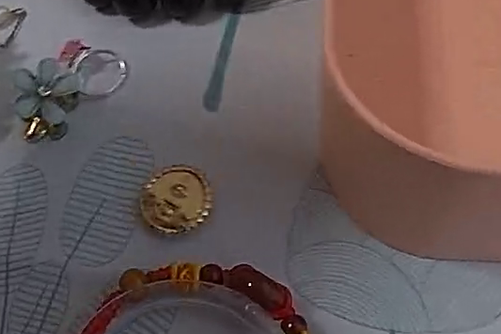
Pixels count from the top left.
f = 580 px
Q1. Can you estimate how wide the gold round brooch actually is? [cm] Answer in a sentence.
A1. The breadth of the gold round brooch is about 1.9 cm.

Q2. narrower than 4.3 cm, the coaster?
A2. The camera can't see the coaster from here.

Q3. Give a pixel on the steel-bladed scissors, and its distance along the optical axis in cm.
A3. I can't find the steel-bladed scissors in this picture.

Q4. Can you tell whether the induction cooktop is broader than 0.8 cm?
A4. I don't see the induction cooktop anywhere in the frame.

